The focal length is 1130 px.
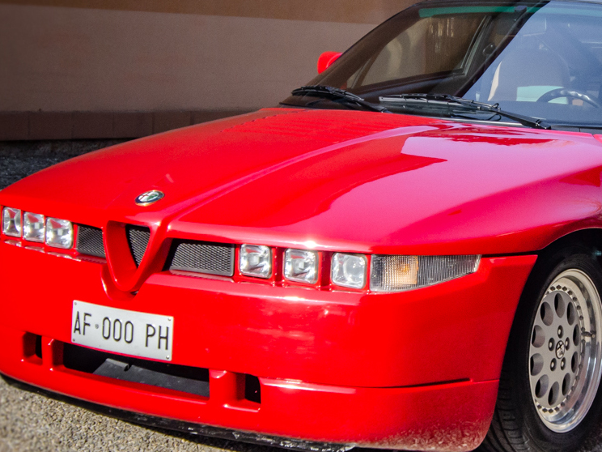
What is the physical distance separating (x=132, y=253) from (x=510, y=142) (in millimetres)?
1251

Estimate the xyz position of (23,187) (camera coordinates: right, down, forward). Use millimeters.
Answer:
(-831, -118, 3508)

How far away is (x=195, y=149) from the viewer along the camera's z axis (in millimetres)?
3643

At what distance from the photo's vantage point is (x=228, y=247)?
2.98 meters

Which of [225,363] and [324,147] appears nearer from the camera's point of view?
[225,363]

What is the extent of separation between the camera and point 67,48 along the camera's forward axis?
7.27 meters

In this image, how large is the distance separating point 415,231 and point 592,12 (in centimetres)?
180

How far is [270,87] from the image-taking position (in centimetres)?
899

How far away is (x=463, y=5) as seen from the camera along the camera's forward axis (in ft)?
15.1

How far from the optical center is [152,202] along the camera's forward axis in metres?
3.12

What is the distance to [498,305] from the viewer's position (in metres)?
3.03

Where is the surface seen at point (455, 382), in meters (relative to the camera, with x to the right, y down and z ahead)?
(0.41, 0.42, 3.00)

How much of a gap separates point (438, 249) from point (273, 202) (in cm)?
47

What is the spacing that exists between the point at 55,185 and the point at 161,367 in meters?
0.68

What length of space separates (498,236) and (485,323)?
0.24 metres

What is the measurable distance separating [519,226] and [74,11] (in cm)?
491

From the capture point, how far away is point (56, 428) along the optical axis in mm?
3580

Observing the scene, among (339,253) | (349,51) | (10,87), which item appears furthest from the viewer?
(10,87)

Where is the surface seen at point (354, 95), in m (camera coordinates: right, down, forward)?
(0.21, -0.50, 4.29)

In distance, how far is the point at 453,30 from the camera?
14.5 ft

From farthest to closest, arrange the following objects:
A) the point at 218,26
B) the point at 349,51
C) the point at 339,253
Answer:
the point at 218,26 → the point at 349,51 → the point at 339,253

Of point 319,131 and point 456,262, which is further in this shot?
point 319,131
